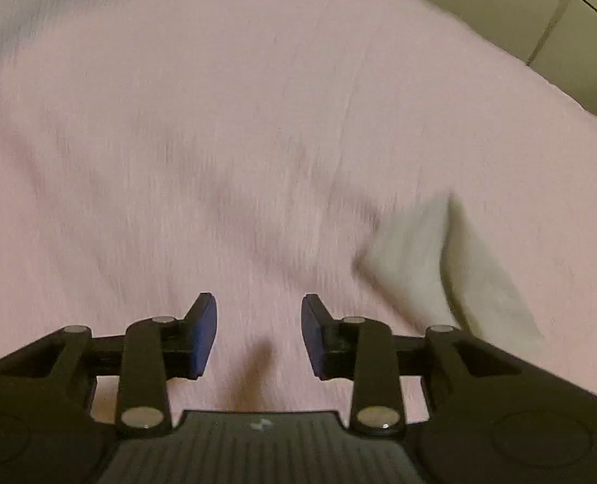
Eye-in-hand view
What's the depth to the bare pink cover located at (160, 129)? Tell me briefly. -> Roughly 22.9 centimeters from the viewpoint.
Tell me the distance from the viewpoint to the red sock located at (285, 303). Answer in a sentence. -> I don't see any red sock in this image.
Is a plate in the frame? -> No
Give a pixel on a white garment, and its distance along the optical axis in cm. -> (447, 269), 24.3 centimeters
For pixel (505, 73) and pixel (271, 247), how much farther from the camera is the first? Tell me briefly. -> Something like 29.8 centimeters.
